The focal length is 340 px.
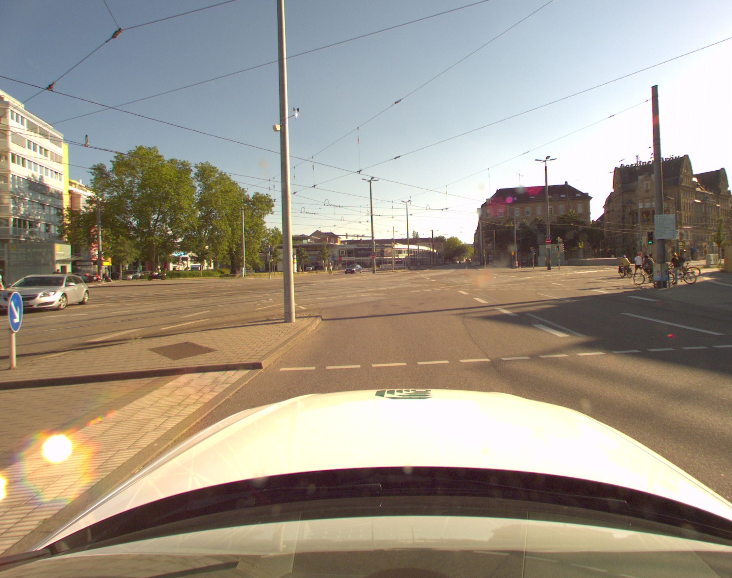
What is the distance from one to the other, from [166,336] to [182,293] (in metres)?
16.8

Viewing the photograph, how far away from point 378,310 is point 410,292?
5818mm

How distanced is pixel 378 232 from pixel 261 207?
32049 mm

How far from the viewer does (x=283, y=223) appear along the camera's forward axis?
8.60 m

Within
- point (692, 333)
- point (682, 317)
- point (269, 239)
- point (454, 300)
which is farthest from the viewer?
point (269, 239)

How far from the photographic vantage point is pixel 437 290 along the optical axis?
1809cm

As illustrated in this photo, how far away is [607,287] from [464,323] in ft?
45.7

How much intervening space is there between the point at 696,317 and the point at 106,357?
13.5 meters

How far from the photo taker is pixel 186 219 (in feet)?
178

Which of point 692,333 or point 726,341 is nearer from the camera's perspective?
point 726,341

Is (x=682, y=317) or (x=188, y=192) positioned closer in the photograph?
(x=682, y=317)

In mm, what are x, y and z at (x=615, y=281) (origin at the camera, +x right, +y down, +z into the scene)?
(16646, -469, 21186)

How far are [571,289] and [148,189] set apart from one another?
5417cm

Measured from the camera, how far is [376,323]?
903 centimetres

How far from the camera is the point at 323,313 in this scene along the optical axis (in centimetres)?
1083

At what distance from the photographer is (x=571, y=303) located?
472 inches

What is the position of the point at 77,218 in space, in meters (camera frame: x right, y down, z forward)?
(-39.21, -9.87, 50.40)

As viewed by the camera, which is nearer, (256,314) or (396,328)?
(396,328)

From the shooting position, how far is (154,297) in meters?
21.3

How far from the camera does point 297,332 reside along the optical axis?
7462mm

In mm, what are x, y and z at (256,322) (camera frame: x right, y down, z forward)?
(-2643, 791, 8812)

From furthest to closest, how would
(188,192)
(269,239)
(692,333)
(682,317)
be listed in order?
1. (269,239)
2. (188,192)
3. (682,317)
4. (692,333)

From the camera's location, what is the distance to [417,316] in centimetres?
1004
